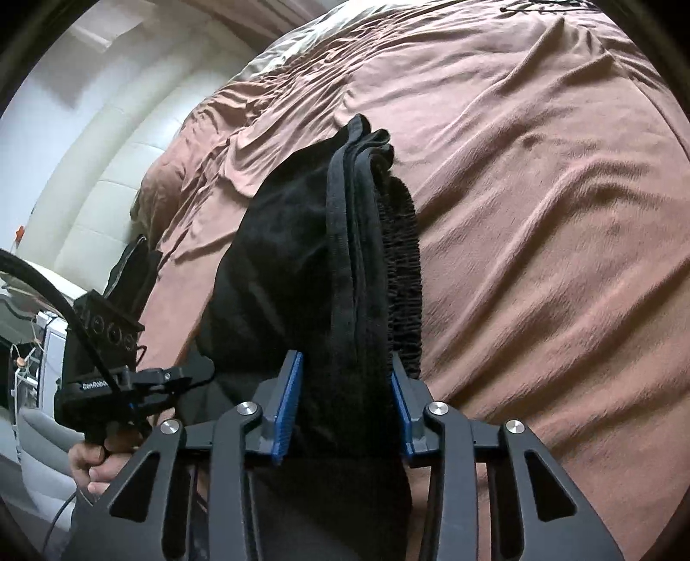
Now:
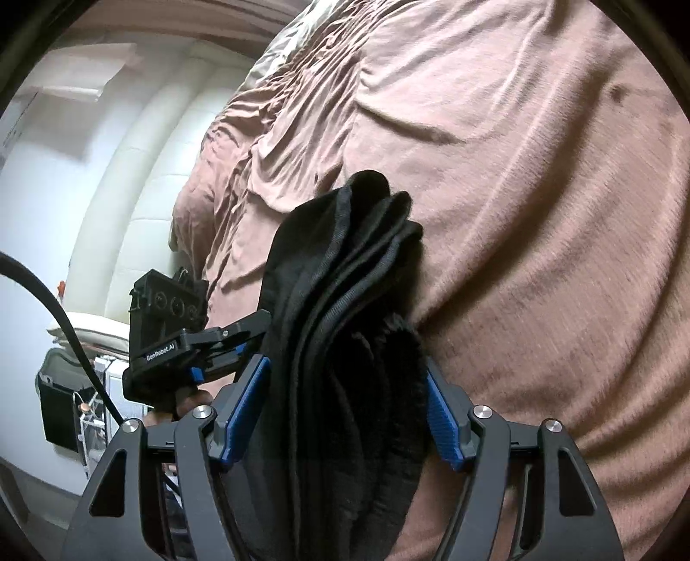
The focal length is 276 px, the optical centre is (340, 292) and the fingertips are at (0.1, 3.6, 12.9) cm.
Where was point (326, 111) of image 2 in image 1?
[307, 120]
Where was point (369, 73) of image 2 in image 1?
[352, 96]
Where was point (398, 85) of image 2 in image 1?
[370, 113]
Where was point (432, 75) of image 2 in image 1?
[398, 110]
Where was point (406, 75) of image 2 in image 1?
[379, 105]
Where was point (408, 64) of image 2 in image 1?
[385, 96]
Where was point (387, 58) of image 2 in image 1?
[370, 87]
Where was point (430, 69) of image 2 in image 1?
[399, 105]
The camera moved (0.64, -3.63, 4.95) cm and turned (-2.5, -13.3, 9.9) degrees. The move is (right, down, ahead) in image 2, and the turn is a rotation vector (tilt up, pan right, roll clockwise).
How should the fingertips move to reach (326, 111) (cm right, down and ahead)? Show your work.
Match in image 1: (307, 120)
Lens distortion: too large to triangulate
Depth ~ 25.4 cm
Right of the camera ~ -1.5 cm
Down from the camera ~ -19.8 cm
From the fingertips = (right, down, depth) - fingertips = (-1.5, -19.8, 25.4) - (0.1, 3.6, 12.9) = (-1.6, -23.4, 12.5) cm
Would the fingertips close on that exact spot? no
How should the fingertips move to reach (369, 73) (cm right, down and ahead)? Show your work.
Match in image 1: (352, 96)
Lens distortion: too large to triangulate
Depth ~ 20.0 cm
Right of the camera ~ 2.8 cm
Down from the camera ~ -20.9 cm
From the fingertips = (right, down, depth) - fingertips = (2.8, -20.9, 20.0) - (0.1, 3.6, 12.9) = (2.7, -24.5, 7.1) cm
Would the fingertips close on that exact spot? no
